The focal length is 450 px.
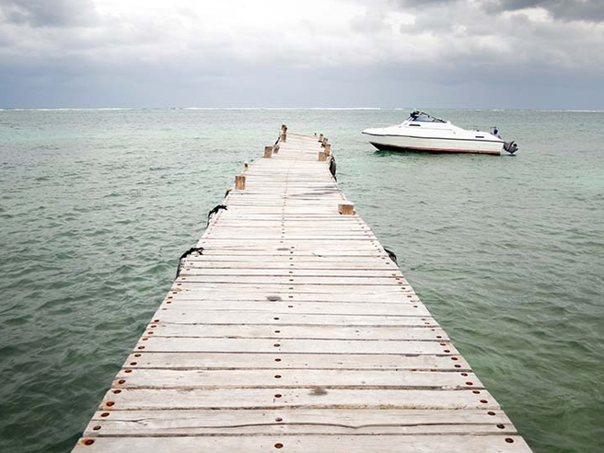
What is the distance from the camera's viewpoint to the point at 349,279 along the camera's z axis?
647cm

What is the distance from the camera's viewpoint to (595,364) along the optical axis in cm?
732

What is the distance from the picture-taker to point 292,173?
54.0 feet

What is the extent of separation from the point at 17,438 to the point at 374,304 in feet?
15.8

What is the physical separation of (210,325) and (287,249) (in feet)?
9.86

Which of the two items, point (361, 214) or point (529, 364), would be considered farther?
point (361, 214)

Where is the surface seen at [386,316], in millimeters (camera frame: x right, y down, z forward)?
(997, 1057, 5268)

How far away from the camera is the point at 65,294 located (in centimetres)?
1012

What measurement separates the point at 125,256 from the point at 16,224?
19.1 feet

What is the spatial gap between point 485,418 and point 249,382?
76.0 inches

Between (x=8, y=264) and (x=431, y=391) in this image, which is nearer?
(x=431, y=391)

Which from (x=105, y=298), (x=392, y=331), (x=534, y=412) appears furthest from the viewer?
(x=105, y=298)

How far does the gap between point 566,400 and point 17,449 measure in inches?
291

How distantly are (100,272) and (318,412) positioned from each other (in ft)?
30.9

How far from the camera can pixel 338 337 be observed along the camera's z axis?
4760 millimetres

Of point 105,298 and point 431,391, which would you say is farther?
point 105,298

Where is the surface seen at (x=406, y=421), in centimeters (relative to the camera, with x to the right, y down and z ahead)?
(80, 148, 340)

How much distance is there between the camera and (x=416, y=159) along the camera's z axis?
1421 inches

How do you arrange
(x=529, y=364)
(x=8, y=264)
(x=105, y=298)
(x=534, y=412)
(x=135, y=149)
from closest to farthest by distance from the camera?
(x=534, y=412)
(x=529, y=364)
(x=105, y=298)
(x=8, y=264)
(x=135, y=149)

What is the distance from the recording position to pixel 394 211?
18.7 meters

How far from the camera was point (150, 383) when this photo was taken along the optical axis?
3899 millimetres

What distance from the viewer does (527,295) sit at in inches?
394

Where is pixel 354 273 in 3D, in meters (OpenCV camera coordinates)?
(0.78, 0.71, 6.68)
